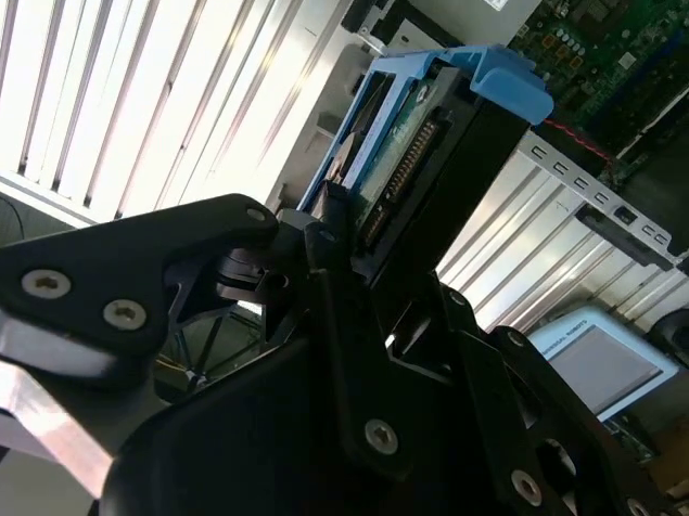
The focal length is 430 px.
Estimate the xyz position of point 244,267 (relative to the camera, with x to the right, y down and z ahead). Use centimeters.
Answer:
(-2.5, 0.2, 10.7)

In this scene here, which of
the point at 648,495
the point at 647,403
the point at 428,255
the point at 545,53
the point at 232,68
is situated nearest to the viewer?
the point at 648,495

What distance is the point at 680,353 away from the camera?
609mm

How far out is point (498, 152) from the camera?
0.109m

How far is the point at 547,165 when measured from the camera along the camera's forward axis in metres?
0.315

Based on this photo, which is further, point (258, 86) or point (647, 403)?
point (647, 403)

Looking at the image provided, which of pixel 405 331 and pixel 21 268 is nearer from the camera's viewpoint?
pixel 21 268

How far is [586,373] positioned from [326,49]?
1.849 feet

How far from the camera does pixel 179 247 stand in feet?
0.285

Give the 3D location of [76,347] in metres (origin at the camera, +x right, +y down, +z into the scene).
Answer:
(-0.039, 0.013, 0.061)

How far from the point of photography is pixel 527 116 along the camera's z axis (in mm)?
105

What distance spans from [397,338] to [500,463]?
0.194 ft

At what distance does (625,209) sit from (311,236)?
31.6cm

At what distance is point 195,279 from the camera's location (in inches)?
3.89

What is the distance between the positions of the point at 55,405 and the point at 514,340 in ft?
0.348

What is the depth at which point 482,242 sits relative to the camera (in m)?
0.552

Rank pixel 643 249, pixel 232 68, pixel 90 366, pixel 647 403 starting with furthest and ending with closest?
pixel 647 403
pixel 232 68
pixel 643 249
pixel 90 366

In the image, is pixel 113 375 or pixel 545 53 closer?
pixel 113 375

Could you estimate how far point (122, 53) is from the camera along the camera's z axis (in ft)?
1.455

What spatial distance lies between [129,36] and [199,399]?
1.603 ft

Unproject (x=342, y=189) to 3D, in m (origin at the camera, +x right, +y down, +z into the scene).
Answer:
(-0.001, -0.026, 0.163)

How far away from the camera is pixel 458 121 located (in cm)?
10.8

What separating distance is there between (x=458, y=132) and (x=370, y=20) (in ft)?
0.671
